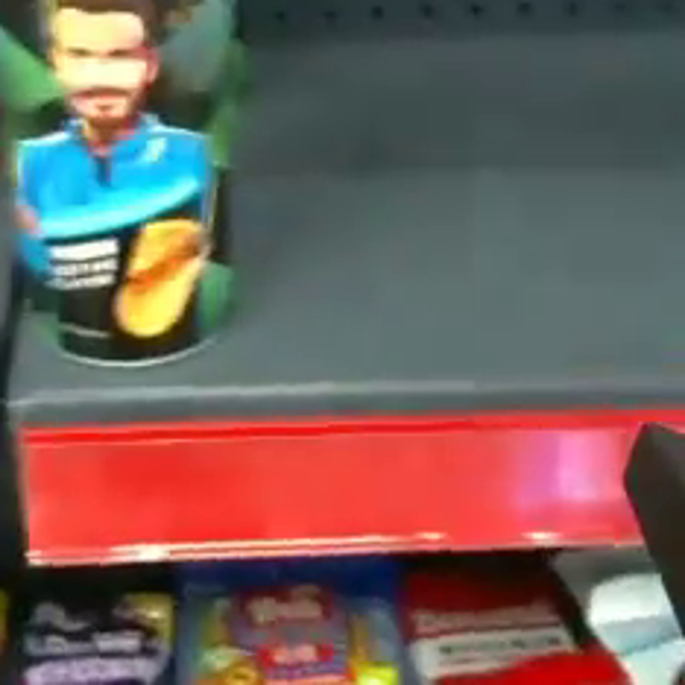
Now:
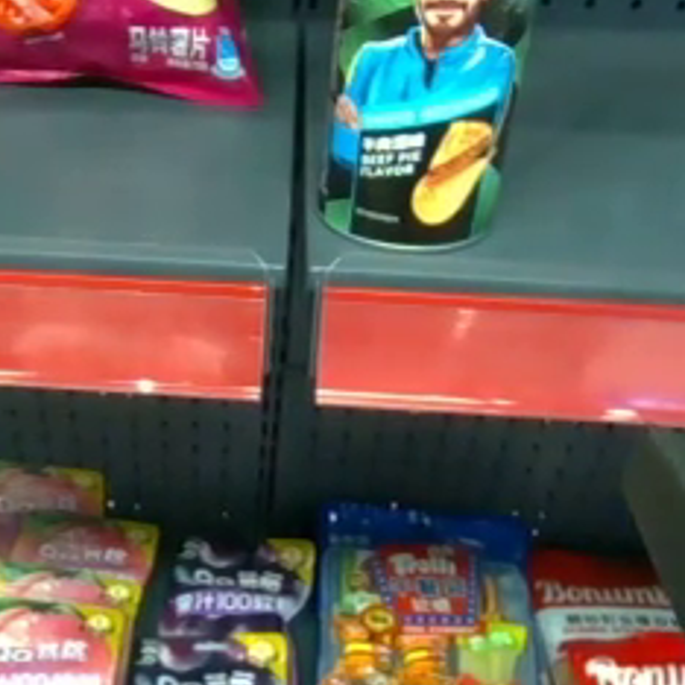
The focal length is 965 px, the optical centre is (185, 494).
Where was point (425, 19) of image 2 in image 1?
[83, 110]
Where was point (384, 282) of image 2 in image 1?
[94, 416]
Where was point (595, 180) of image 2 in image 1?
[363, 242]
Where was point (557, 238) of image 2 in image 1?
[307, 331]
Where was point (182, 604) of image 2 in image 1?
[35, 678]
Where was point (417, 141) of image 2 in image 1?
[109, 248]
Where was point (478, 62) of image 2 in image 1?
[160, 154]
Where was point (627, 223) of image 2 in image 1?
[391, 302]
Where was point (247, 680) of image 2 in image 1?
out of view
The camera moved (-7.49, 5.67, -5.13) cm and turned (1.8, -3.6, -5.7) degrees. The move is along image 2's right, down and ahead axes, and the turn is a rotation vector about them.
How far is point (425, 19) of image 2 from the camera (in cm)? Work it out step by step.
Same point in image 1: (83, 110)
Lens distortion: small
Corrected for the turn = (83, 110) rotated by (-1.8, 3.6, 5.7) degrees = (181, 141)
Shift in x = 181 - 425 = -244 px
Pixels from centre = 181 - 185 = -4 px
Depth = (focal length * move right - pixels from centre * move ahead) / shift = (965 * (-7.49) - (-4) * (-5.13)) / (-244) = (-7227.85 - 20.52) / (-244) = -7248.37 / (-244) = 29.7 cm
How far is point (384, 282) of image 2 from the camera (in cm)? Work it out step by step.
Same point in image 1: (94, 416)
Lens distortion: small
Corrected for the turn = (94, 416) rotated by (-1.8, 3.6, 5.7) degrees = (162, 441)
Shift in x = 162 - 384 = -222 px
Pixels from centre = 162 - 185 = -23 px
Depth = (focal length * move right - pixels from centre * move ahead) / shift = (965 * (-7.49) - (-23) * (-5.13)) / (-222) = (-7227.85 - 117.99) / (-222) = -7345.84 / (-222) = 33.1 cm
